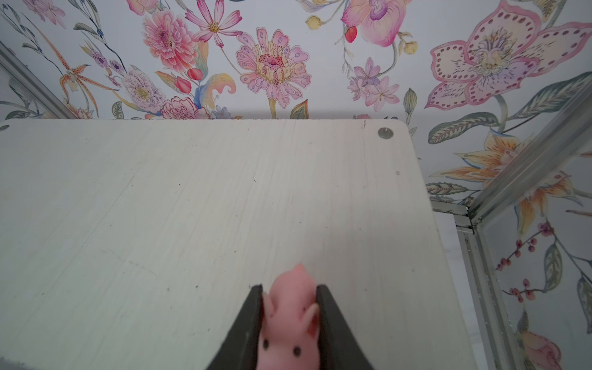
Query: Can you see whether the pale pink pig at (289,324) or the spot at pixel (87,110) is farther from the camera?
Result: The spot at pixel (87,110), I'd say.
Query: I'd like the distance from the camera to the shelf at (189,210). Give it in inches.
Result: 6 in or so.
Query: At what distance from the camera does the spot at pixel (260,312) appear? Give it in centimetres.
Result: About 9 cm from the camera.
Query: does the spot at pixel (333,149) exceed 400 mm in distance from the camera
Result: No.
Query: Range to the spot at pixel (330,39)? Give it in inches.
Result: Depth: 14 in.
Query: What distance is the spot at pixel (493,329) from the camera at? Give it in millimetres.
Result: About 409 mm.
